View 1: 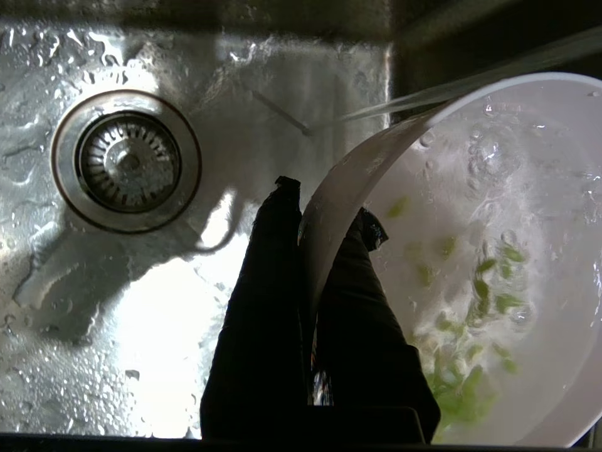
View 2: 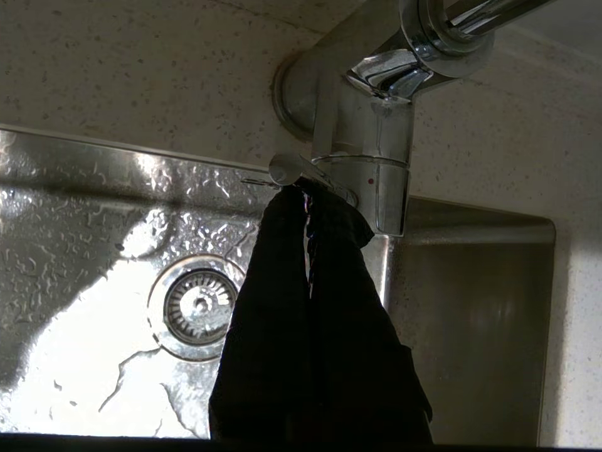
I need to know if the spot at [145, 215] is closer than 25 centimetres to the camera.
No
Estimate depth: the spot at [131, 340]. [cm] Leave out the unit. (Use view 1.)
33.5
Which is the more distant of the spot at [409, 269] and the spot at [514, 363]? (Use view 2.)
spot at [409, 269]
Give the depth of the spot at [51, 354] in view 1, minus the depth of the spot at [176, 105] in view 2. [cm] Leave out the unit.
10.9
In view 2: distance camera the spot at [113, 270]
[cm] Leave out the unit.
37.4
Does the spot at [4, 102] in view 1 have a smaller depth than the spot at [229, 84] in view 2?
No
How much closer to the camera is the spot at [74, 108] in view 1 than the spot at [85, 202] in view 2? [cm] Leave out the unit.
6.6
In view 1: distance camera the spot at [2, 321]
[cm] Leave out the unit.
30.0
